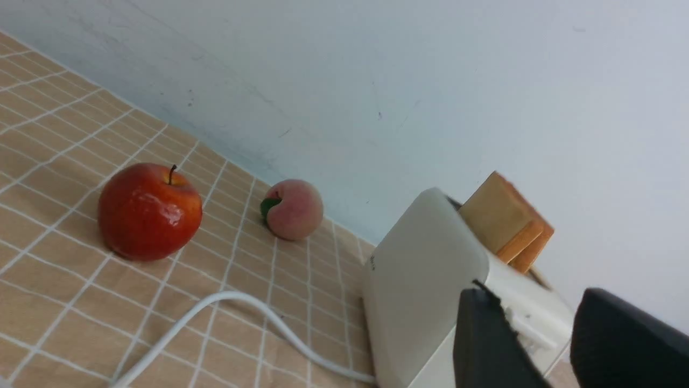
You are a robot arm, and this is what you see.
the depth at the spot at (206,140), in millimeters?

740 millimeters

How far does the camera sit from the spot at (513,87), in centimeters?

74.2 centimeters

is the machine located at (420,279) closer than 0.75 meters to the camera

Yes

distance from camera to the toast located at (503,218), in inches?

18.4 inches

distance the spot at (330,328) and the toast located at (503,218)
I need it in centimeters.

21.5 centimeters

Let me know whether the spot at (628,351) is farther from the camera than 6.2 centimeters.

Yes

